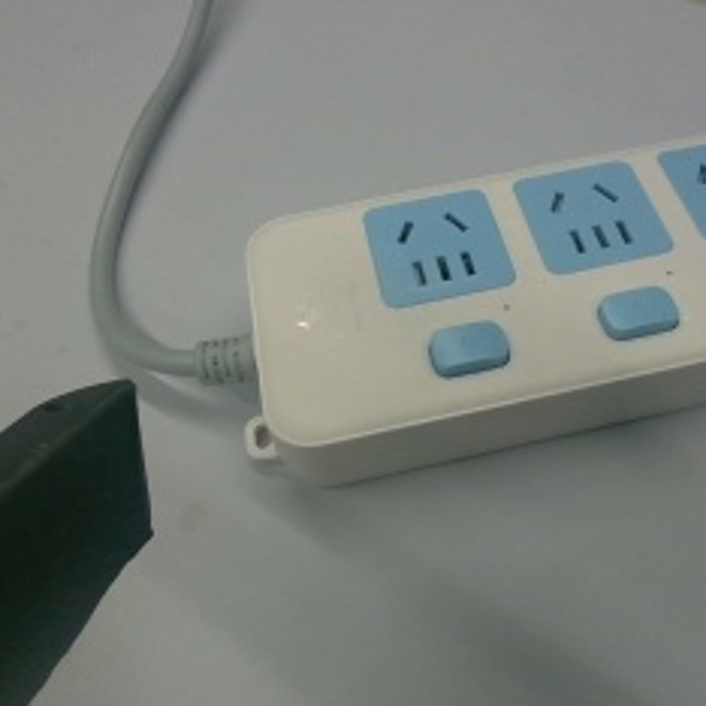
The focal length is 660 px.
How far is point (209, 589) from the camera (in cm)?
16.0
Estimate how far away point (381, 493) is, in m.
0.170
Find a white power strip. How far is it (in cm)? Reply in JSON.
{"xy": [505, 309], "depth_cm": 16.0}
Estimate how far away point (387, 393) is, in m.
0.151
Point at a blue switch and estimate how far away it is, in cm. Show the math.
Pixel: (469, 345)
Edge pixels: (433, 356), (504, 342)
Size in the image = sqrt((504 - 433)^2 + (356 - 342)^2) = 72 px
Actual size: about 1.7 cm
Distance from the camera = focal length * actual size / size in the image = 660 * 1.7 / 72 = 15.6 cm
